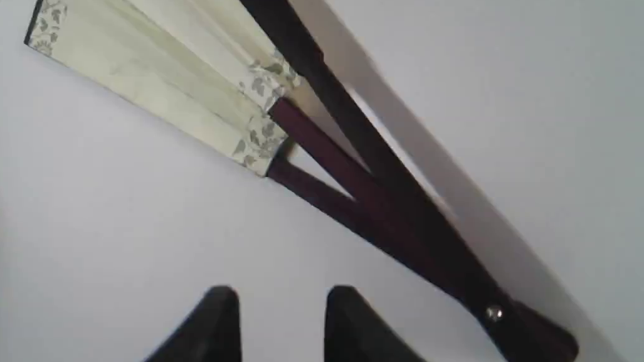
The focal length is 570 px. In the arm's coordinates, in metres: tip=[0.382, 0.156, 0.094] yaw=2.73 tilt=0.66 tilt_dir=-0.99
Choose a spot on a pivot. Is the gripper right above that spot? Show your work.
Pivot: at (493, 313)
Where the gripper would land: (423, 275)
Gap right in the image ≈ 0.028 m
Gap up in the image ≈ -0.006 m
Image right, in the arm's axes = (cos(yaw), sin(yaw)) = (cos(2.73), sin(2.73)) = (-0.916, 0.400)
Image up, in the arm's axes = (-sin(yaw), cos(yaw)) = (-0.400, -0.916)
Move = gap right × image right + gap up × image up = 0.028 × (-0.916, 0.400) + (-0.006) × (-0.400, -0.916) = (-0.023, 0.017) m
Goal = tip + move = (0.382, 0.156) + (-0.023, 0.017) = (0.359, 0.173) m
Length of the move = √((-0.023)² + 0.017²) = 0.029 m
Lined up (within 0.02 m)? 0.029 ≥ 0.02, so no
